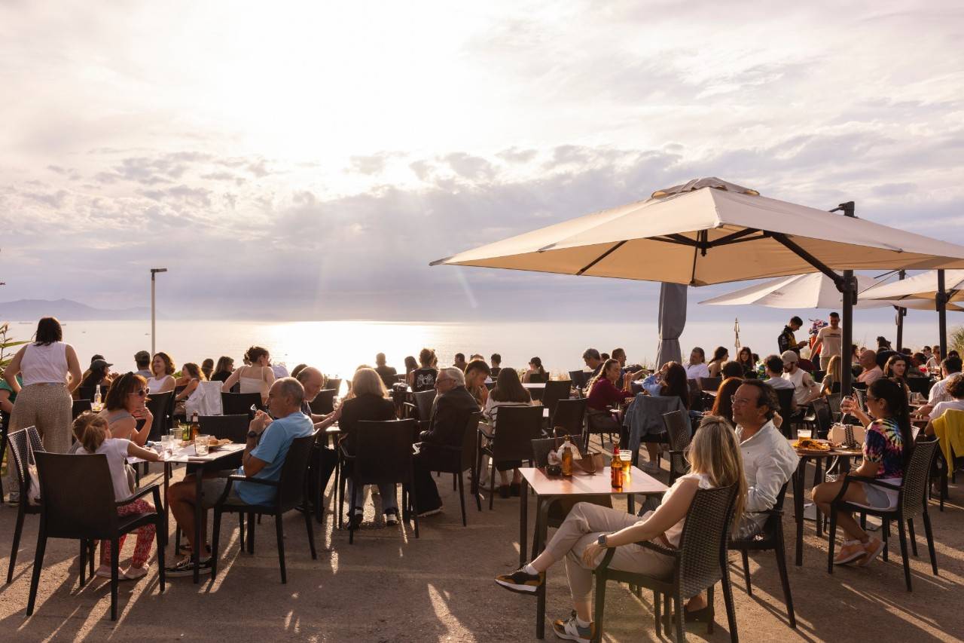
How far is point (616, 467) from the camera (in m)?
3.773
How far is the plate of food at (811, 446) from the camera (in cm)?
498.4
